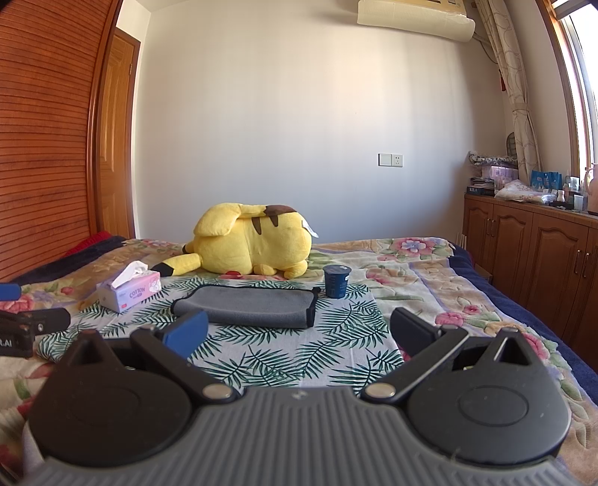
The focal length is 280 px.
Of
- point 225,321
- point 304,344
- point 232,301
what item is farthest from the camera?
point 232,301

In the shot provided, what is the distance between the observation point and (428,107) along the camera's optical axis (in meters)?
1.618

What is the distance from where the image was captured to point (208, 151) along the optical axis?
71.02 inches

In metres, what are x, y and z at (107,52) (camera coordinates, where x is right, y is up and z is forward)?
(-0.857, 0.859, 0.774)

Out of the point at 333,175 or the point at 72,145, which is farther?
the point at 333,175

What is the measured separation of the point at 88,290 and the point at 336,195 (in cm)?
154.7

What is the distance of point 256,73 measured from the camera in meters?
1.653

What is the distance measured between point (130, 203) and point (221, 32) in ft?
4.897

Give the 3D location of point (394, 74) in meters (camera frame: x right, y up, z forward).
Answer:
(0.657, 1.185, 1.587)

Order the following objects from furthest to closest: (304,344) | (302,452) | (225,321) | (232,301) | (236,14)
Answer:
(236,14), (232,301), (225,321), (304,344), (302,452)

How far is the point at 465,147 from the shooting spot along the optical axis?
1.652 metres

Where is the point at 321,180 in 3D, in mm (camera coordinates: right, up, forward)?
(142, 429, 1807)

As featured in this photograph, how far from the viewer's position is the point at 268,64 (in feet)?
5.350

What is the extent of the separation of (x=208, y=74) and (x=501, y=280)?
2.359 metres

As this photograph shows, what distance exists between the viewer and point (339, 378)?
1.193ft

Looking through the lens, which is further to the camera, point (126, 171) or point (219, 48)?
point (126, 171)

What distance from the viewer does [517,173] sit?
4.461 ft

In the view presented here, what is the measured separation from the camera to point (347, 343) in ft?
1.506

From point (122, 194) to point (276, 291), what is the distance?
1739mm

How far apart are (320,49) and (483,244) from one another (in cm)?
170.6

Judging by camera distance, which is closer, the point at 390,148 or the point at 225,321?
the point at 225,321

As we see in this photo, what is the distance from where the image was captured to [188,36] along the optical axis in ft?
5.204

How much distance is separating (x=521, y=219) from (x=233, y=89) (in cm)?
196.5
